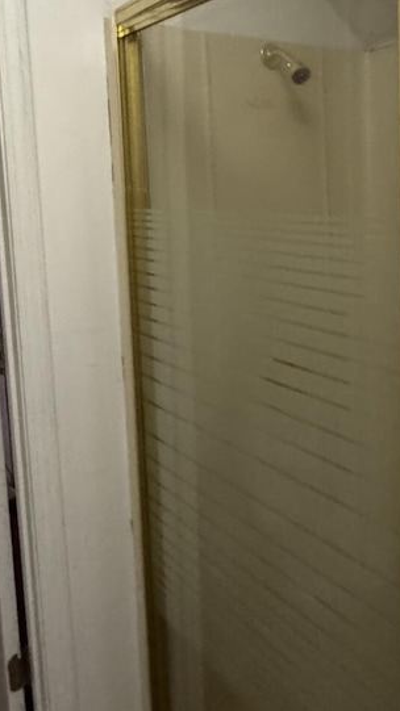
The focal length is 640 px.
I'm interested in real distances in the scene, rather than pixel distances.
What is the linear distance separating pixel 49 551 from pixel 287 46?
45.3 inches

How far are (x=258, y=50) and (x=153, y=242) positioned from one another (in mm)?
472

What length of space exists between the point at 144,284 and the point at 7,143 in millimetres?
410

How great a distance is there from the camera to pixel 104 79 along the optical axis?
1.32 metres

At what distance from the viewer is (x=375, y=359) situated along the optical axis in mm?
888

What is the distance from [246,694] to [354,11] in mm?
1284

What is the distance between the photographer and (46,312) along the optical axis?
138 cm

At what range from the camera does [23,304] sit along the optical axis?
1.35m

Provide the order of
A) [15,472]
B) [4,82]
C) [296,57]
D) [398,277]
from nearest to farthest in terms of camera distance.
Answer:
[398,277] → [296,57] → [4,82] → [15,472]

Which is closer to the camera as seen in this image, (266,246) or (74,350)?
(266,246)

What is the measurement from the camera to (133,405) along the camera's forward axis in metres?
1.52

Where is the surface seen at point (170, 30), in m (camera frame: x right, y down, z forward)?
(-0.06, -0.66, 1.20)

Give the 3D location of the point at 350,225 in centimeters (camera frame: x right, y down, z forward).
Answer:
(22, -19, 89)

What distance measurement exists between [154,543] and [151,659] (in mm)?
294

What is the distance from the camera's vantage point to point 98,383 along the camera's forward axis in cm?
149

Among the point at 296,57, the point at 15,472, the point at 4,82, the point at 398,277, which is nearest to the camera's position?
the point at 398,277

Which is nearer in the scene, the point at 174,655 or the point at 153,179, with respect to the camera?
the point at 153,179

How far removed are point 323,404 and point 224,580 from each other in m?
0.53

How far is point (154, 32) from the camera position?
1.23 metres

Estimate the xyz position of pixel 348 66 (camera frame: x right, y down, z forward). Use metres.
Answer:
(0.22, -0.43, 0.88)

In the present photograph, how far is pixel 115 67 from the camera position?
1.31 meters

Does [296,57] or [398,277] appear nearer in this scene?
[398,277]

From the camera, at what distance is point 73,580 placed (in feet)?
5.13
